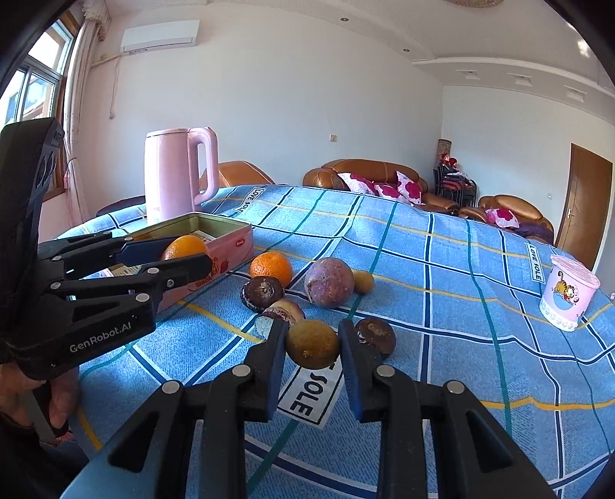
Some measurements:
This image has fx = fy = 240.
[request] Are the camera and the small brownish-yellow fruit at 313,344 separated by more than 1.7 in? Write 1 for yes and 0 for no.
[reply] 1
[request] How long would a straight line from the small brownish-yellow fruit at 313,344 to the spot at 444,263 be in inches?
[reply] 12.3 in
[request] Which would the camera see as farther away: the spot at 401,336 or the spot at 424,200?
[reply] the spot at 424,200
[request] Give me the depth of the spot at 374,132. (in inches)
[reply] 112.0 in
[request] Depth reading at the spot at 230,253 in inches?
[reply] 11.3 in
[request] Length of the straight line joining the spot at 424,200 and the spot at 230,253 in inches?
[reply] 129.3 in
[request] What's the camera depth reading for the spot at 419,78 in inches?
[reply] 109.8 in
[request] If I'm looking through this camera, how far away is the spot at 444,263 in inches?
[reply] 13.0 in
